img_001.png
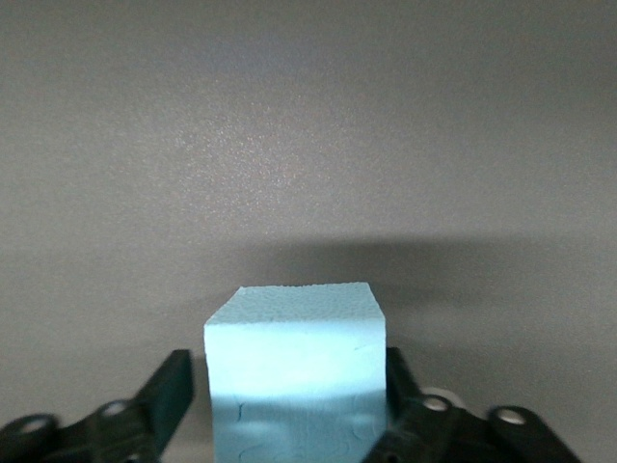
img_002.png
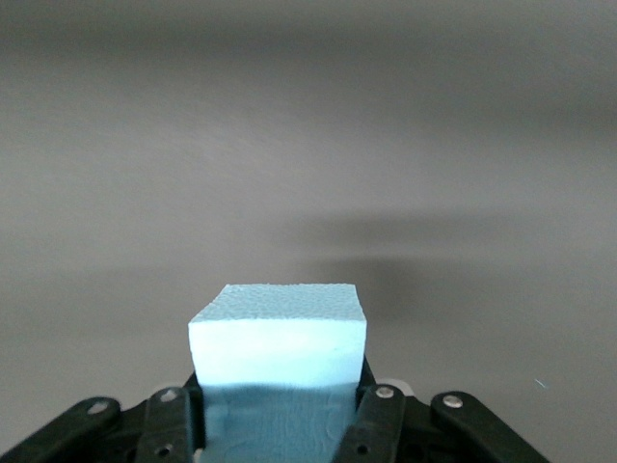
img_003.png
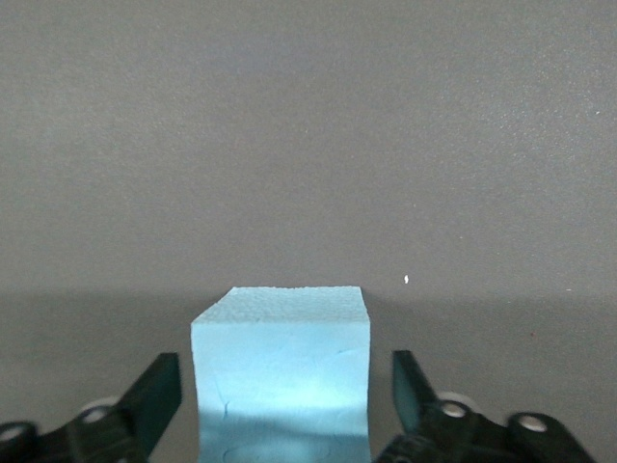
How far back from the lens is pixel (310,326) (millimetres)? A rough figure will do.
That's 133 mm.
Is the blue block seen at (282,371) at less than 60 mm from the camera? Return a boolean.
false
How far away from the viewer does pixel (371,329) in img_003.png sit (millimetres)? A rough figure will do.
It's roughly 181 mm from the lens.
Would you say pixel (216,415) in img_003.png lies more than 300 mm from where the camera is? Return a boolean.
false
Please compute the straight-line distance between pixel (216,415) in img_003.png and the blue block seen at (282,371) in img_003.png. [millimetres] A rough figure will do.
Best guess: 30 mm.
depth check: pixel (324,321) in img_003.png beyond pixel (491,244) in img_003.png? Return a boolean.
false
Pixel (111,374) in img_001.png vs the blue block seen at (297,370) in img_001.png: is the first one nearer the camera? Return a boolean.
false
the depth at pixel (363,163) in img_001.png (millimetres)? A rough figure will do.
The camera is 164 mm from pixel (363,163) in img_001.png.
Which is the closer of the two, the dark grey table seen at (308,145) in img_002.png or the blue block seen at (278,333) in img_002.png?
Closer: the blue block
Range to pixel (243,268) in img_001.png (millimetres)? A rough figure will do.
It's roughly 167 mm from the lens.
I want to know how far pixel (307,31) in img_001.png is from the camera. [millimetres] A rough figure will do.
That's 161 mm.
